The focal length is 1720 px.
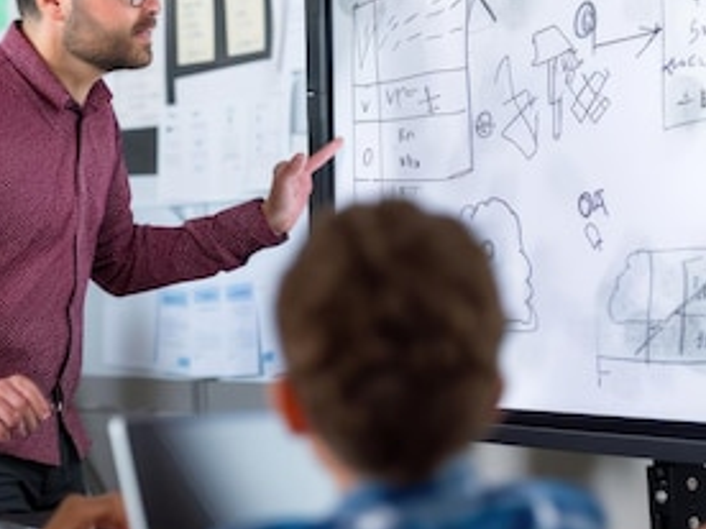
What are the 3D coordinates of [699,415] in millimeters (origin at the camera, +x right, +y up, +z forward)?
(407, -178, 2071)

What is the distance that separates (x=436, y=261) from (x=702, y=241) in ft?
3.37

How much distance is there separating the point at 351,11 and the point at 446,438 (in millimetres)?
1553

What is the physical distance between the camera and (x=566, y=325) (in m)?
2.24

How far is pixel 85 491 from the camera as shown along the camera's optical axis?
9.52 feet

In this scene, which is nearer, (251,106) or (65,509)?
(65,509)

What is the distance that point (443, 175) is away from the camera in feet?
7.91

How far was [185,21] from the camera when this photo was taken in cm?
324

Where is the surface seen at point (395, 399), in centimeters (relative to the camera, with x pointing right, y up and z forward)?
(3, -8, 107)

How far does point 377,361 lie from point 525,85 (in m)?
1.26

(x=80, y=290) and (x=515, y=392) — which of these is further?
(x=80, y=290)

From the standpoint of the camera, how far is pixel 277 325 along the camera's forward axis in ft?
3.72

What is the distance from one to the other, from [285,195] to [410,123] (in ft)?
0.89

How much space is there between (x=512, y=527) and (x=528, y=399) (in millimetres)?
1239

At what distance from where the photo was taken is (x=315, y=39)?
2.60 metres

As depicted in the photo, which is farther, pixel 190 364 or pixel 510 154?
pixel 190 364

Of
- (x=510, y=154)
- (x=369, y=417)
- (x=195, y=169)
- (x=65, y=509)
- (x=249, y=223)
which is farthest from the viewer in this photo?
(x=195, y=169)

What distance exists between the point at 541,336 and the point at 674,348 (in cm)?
23

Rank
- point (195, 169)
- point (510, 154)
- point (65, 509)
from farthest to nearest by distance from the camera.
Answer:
point (195, 169)
point (510, 154)
point (65, 509)

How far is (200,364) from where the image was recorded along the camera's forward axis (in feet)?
10.7

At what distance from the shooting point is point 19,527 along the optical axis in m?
2.03

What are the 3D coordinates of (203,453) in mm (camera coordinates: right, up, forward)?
(-132, -167, 1513)

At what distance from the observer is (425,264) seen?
110 centimetres
